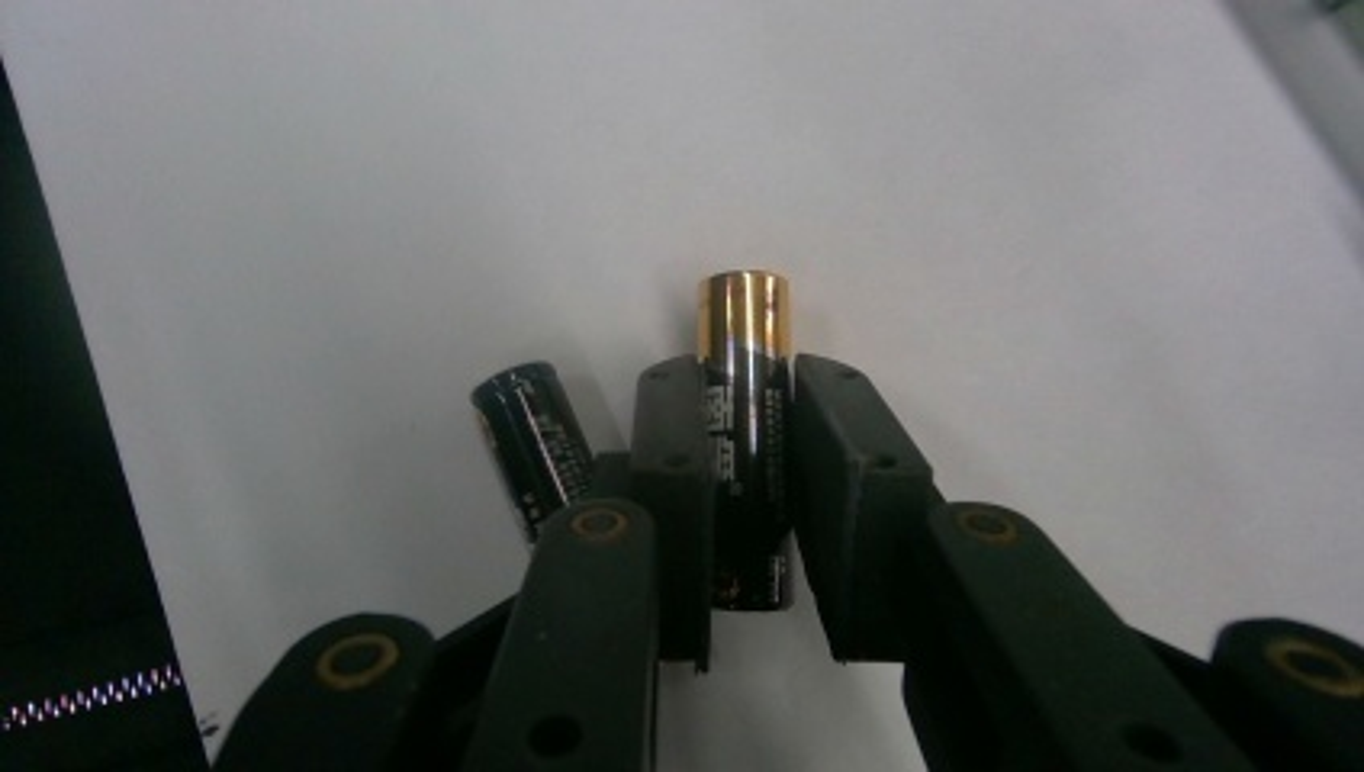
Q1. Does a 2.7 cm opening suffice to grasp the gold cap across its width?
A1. Yes.

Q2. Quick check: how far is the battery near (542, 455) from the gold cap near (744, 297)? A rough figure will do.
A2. 4 cm.

